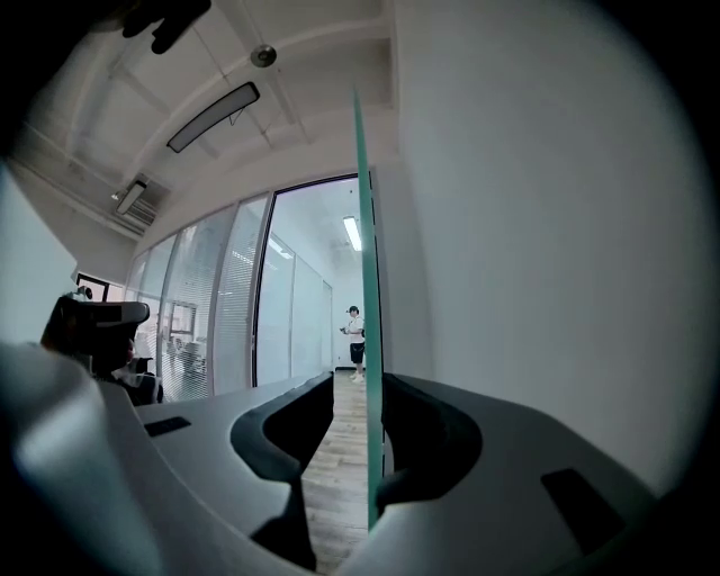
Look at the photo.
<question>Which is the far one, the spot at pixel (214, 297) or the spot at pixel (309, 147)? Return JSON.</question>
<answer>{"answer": "spot at pixel (309, 147)"}</answer>
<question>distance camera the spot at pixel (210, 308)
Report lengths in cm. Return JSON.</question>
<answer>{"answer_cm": 118}</answer>
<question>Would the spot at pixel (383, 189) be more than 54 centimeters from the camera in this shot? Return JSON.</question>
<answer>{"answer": true}</answer>
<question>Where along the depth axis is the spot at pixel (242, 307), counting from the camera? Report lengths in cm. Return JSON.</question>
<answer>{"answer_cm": 113}</answer>
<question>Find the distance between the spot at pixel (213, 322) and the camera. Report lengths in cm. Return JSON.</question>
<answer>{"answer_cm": 115}</answer>
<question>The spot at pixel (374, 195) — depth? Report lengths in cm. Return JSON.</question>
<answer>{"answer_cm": 115}</answer>
